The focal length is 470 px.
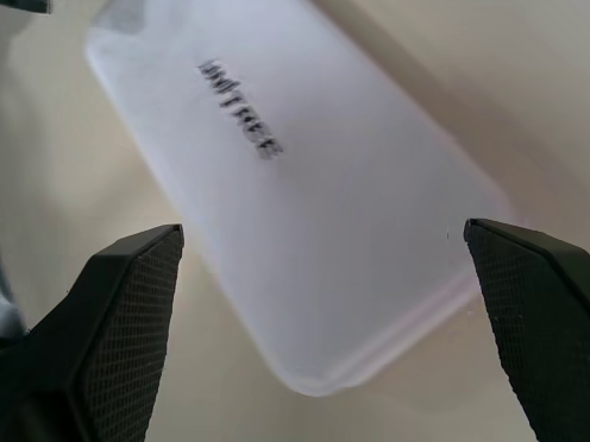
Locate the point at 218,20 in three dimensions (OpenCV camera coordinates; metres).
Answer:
(-0.029, -0.077, 0.176)

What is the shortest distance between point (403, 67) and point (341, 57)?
42mm

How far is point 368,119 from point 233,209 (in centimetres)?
5.3

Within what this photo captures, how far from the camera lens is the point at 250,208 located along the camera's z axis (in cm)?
15.4

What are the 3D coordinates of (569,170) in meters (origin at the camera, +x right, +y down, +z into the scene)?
(0.087, -0.016, 0.148)

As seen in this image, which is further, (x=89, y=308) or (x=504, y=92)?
(x=504, y=92)

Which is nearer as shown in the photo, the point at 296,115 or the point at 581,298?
the point at 581,298

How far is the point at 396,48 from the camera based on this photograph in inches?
7.23

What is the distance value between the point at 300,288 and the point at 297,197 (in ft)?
0.091

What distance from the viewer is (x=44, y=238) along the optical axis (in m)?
0.248

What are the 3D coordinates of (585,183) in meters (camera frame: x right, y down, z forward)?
(0.091, -0.012, 0.146)

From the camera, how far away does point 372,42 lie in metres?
0.190

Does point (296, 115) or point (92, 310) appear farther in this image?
point (296, 115)

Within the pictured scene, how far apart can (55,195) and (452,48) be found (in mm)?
209

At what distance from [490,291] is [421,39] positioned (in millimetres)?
120

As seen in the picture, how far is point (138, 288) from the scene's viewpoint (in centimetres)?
7.4

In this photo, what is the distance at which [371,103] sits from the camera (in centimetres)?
14.2

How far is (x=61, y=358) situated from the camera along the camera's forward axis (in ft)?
0.185

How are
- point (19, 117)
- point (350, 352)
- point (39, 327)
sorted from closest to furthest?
point (39, 327)
point (350, 352)
point (19, 117)

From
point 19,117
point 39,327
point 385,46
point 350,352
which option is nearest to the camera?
point 39,327

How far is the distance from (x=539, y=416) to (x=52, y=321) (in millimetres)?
74

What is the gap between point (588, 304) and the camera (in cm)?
6.4

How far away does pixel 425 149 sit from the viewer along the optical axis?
0.431ft
